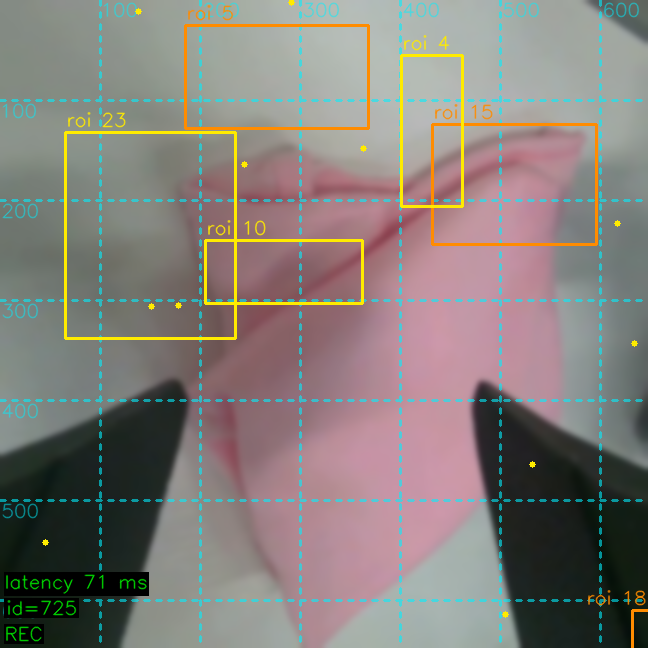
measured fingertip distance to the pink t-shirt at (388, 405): 9.3 centimetres
